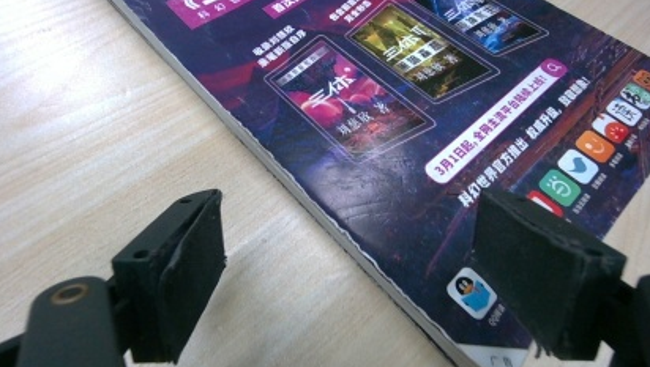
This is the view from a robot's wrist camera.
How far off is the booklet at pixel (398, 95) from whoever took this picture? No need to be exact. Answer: Depth: 15 cm.
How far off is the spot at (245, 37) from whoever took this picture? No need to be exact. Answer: Depth: 16 cm.
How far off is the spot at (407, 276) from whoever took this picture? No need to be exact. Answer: Depth: 11 cm.
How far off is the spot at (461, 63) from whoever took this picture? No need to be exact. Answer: Depth: 16 cm.
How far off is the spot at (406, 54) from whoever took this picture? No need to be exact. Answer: Depth: 16 cm.
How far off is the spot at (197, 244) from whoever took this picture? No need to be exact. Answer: Depth: 8 cm.
